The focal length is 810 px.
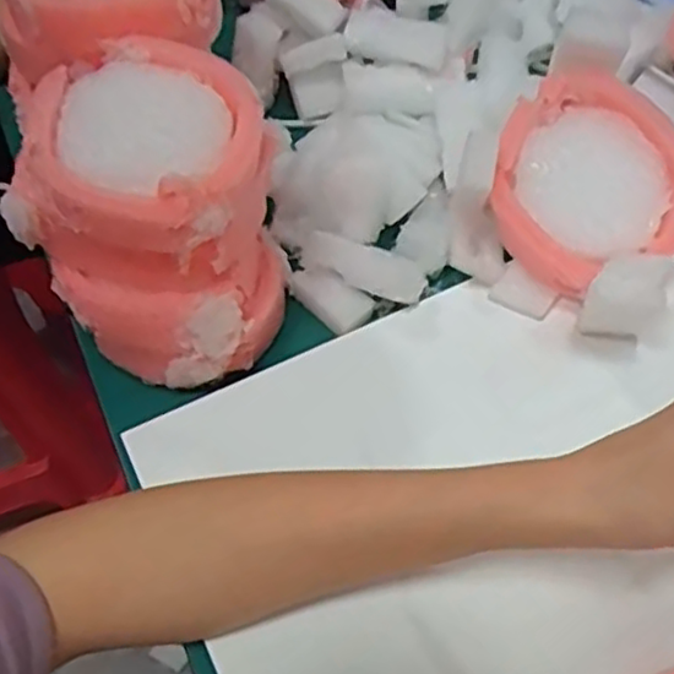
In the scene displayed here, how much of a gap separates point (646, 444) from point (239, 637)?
17.8 cm

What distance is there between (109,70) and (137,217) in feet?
0.290

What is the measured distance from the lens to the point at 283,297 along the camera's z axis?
417 millimetres

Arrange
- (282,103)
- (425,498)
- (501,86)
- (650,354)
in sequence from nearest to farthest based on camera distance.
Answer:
1. (425,498)
2. (650,354)
3. (501,86)
4. (282,103)

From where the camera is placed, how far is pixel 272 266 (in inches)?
16.30

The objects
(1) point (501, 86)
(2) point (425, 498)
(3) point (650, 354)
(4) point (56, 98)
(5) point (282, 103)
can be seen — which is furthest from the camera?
(5) point (282, 103)

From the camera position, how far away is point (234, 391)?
0.400 metres

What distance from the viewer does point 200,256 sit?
1.146 ft

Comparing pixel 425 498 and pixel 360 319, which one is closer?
pixel 425 498

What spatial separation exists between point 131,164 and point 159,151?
1.3 cm

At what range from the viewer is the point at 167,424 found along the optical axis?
0.392 meters

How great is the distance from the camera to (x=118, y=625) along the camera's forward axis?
0.298 metres

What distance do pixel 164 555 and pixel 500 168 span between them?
9.37 inches

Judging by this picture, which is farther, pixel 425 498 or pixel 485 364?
pixel 485 364

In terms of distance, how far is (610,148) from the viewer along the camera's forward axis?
406 mm

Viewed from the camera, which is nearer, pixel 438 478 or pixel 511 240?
pixel 438 478

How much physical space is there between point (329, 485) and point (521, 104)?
0.729 feet

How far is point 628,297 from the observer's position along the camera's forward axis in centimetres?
35.4

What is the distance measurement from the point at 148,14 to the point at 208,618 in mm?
261

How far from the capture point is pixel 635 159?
406 mm

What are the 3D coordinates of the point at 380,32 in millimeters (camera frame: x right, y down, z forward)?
(25, -178, 476)

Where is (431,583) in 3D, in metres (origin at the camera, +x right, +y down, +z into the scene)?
(0.040, 0.104, 0.338)

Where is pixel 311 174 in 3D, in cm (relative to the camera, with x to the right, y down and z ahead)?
(-1.4, -8.7, 43.7)
